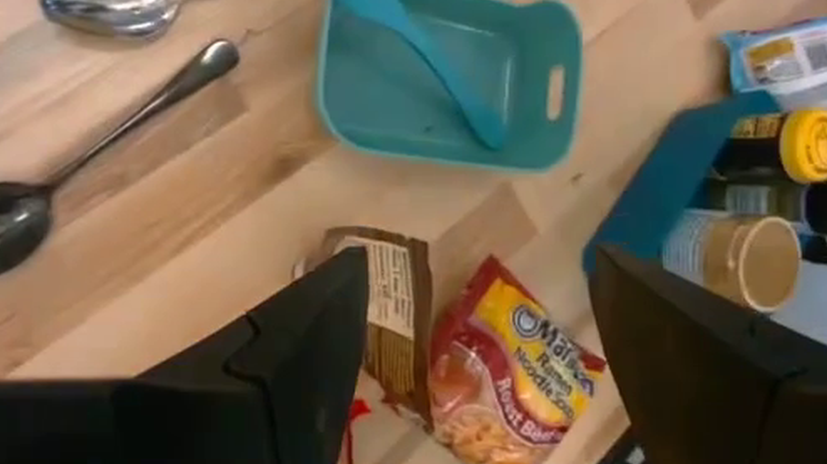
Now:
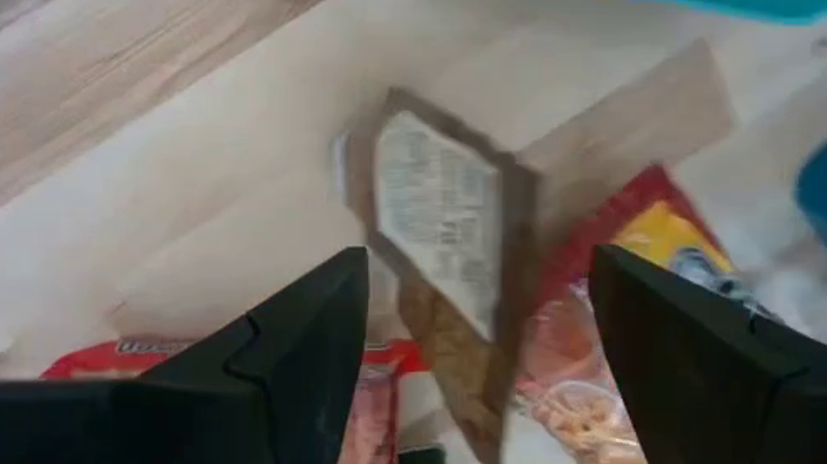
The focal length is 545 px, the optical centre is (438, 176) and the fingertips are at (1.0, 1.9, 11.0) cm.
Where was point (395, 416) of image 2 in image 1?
[352, 455]
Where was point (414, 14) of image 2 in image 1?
[340, 183]
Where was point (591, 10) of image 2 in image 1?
[441, 173]
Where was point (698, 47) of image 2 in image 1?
[504, 187]
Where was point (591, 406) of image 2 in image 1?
[480, 420]
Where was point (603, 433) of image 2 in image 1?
[490, 440]
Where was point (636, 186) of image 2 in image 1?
[483, 271]
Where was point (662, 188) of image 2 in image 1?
[497, 269]
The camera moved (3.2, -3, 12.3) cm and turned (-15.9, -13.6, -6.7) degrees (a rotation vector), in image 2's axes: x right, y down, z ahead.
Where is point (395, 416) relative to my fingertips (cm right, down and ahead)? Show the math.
In image 1: (352, 455)
Lens distortion: small
Corrected for the turn = (352, 455) rotated by (15.9, 13.6, 6.7) degrees = (464, 278)
Disparity in y = 278 − 416 = -138 px
Pixels from centre = 278 − 176 = 102 px
Depth = (focal length × move down − pixels from centre × move ahead) ÷ disparity = (545 × (-3) − 102 × 12.3) ÷ (-138) = (-1635 − 1254.6) ÷ (-138) = -2889.6 ÷ (-138) = 20.9 cm
Right of the camera = (x − centre x) × depth ÷ focal length = (395 − 438) × 20.9 ÷ 545 = -1.6 cm
Down from the camera = (y − centre y) × depth ÷ focal length = (416 − 176) × 20.9 ÷ 545 = 9.2 cm
Offset = (right, down, depth) − fingertips = (-1.6, 9.2, 20.9) − (1.0, 1.9, 11.0) = (-2.6, 7.3, 9.9) cm
Between the fingers? no
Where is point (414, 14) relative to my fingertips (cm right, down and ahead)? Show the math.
In image 1: (340, 183)
Lens distortion: small
Corrected for the turn = (340, 183) rotated by (15.9, 13.6, 6.7) degrees = (479, 25)
Disparity in x = 479 − 414 = 65 px
Pixels from centre = 479 − 438 = 41 px
Depth = (focal length × move right − pixels from centre × move ahead) ÷ disparity = (545 × 3.2 − 41 × 12.3) ÷ 65 = (1744 − 504.3) ÷ 65 = 1239.7 ÷ 65 = 19.1 cm
Right of the camera = (x − centre x) × depth ÷ focal length = (414 − 438) × 19.1 ÷ 545 = -0.8 cm
Down from the camera = (y − centre y) × depth ÷ focal length = (14 − 176) × 19.1 ÷ 545 = -5.7 cm
Offset = (right, down, depth) − fingertips = (-0.8, -5.7, 19.1) − (1.0, 1.9, 11.0) = (-1.8, -7.6, 8.1) cm
Between the fingers? no
